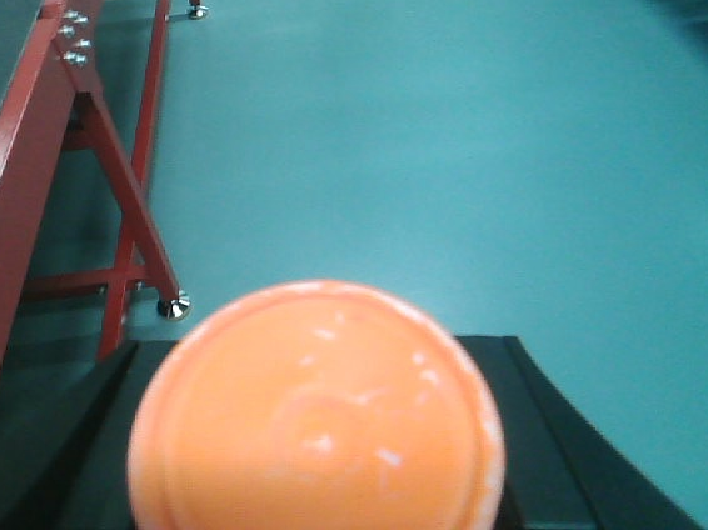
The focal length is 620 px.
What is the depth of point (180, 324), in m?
1.361
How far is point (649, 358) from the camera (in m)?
1.237
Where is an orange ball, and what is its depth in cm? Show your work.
Position in the image: (318, 408)
Endpoints: (140, 405), (494, 405)
Span in pixels = 494 - 140 = 354 px
Actual span ≈ 5.3 cm
Depth = focal length * actual span / span in pixels = 620 * 5.3 / 354 = 9.3 cm
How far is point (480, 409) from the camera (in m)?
0.091
